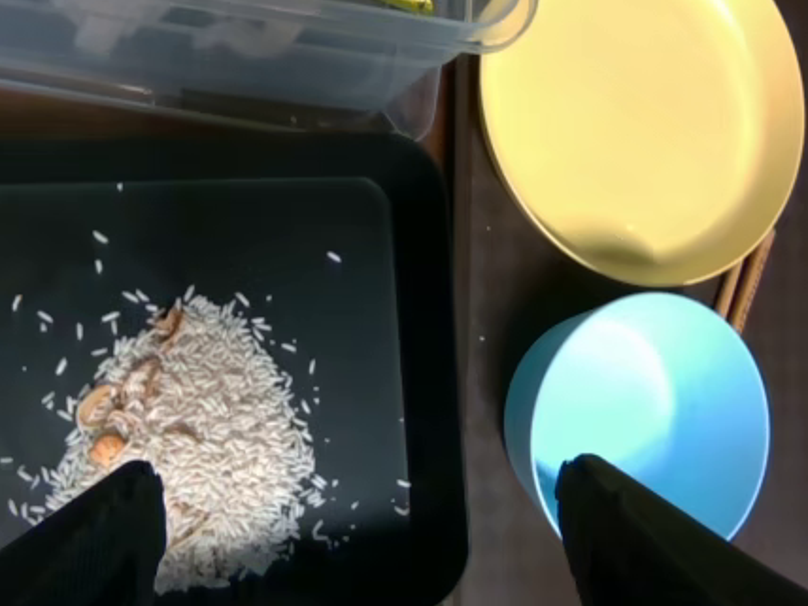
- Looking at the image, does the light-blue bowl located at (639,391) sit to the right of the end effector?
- yes
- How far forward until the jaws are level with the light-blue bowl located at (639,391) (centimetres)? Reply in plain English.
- 16.7 cm along the approach axis.
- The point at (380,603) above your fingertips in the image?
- No.
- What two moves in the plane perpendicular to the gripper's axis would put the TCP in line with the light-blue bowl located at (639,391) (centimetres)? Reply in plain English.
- Move 13.6 cm right and 10.7 cm down.
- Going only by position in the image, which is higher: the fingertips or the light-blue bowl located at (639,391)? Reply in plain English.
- In the image, the light-blue bowl located at (639,391) appears higher than the fingertips.
